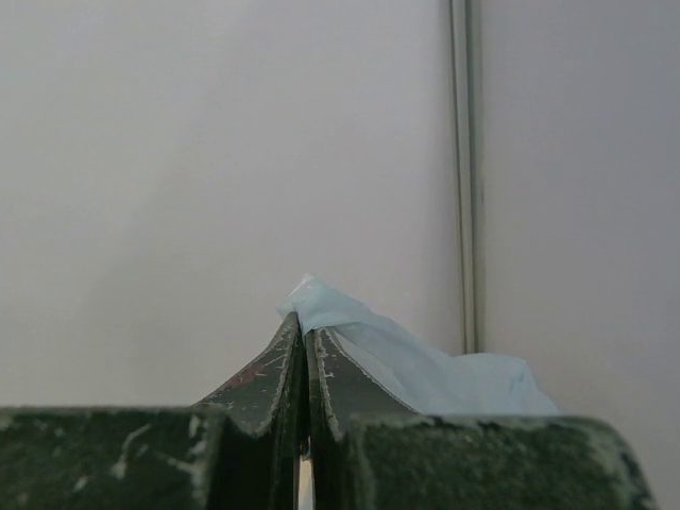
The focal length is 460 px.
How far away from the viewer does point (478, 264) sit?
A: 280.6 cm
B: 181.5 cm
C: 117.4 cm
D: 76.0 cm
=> D
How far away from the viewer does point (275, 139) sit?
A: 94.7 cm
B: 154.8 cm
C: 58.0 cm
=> C
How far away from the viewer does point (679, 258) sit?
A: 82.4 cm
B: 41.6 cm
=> B
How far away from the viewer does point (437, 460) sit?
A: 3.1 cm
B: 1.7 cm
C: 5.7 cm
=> A
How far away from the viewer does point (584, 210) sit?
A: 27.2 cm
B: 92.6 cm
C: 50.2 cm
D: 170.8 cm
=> C
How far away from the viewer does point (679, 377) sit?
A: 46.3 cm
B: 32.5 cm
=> A
